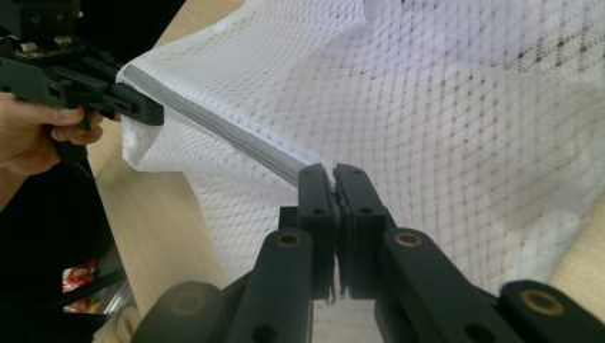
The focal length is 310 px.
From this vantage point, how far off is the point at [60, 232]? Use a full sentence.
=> In this image, the depth of the point at [60, 232] is roughly 127.1 centimeters.
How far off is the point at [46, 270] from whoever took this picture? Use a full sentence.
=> The estimated depth of the point at [46, 270] from the camera is 132.6 centimeters.
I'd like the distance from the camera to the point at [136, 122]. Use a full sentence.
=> The point at [136, 122] appears at a camera distance of 21.8 centimeters.
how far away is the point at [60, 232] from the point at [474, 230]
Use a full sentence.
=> Taking depth into account, the point at [474, 230] and the point at [60, 232] are 157.6 centimeters apart.
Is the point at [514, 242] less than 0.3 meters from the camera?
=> yes
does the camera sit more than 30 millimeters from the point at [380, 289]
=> yes
